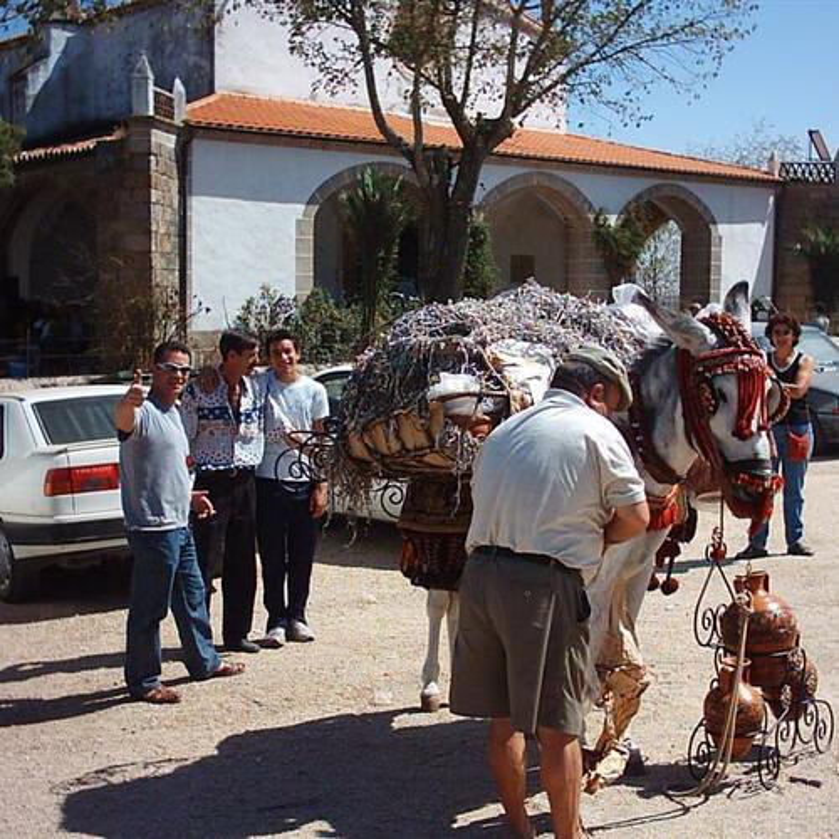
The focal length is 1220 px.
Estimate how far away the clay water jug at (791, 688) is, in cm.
510.9
